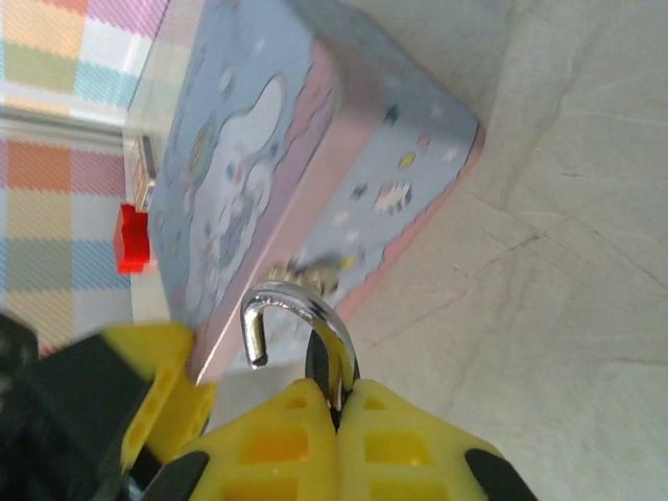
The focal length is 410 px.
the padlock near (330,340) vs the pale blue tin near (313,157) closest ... the padlock
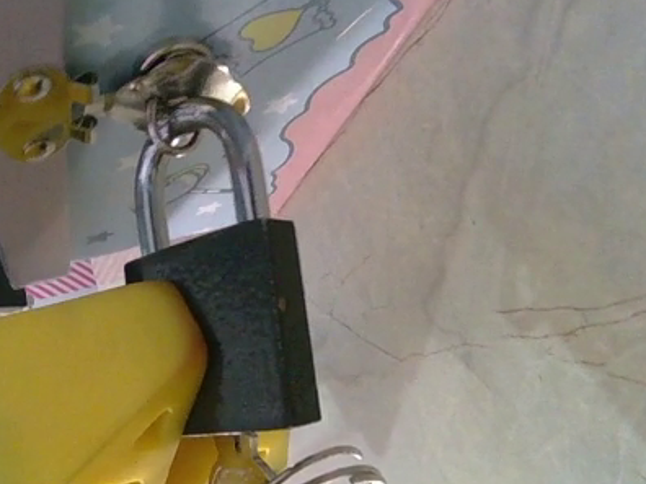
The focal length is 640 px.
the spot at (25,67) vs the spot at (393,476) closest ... the spot at (25,67)
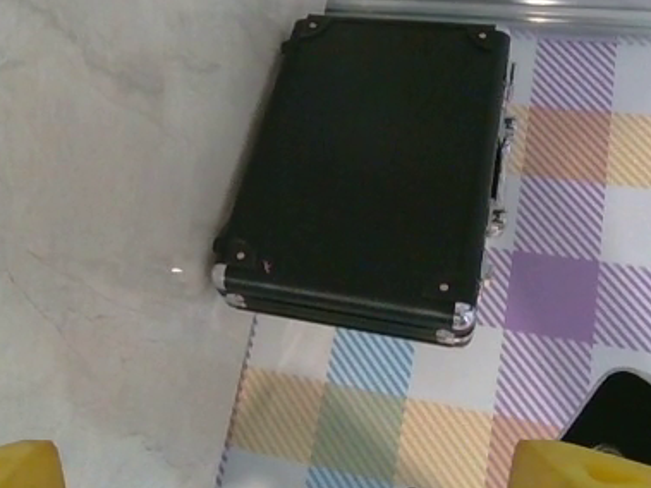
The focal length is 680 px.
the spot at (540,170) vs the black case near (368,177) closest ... the black case near (368,177)
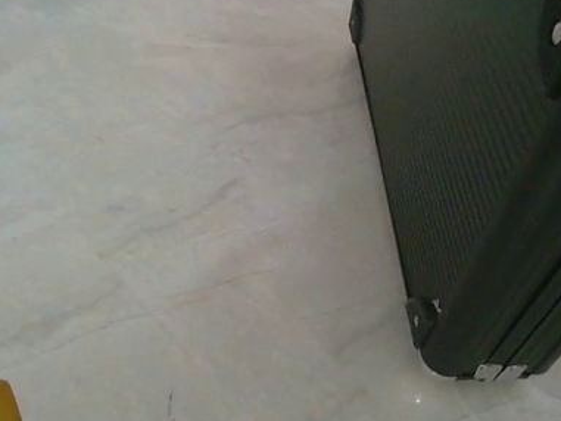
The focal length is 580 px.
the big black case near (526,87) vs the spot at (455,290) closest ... the big black case near (526,87)
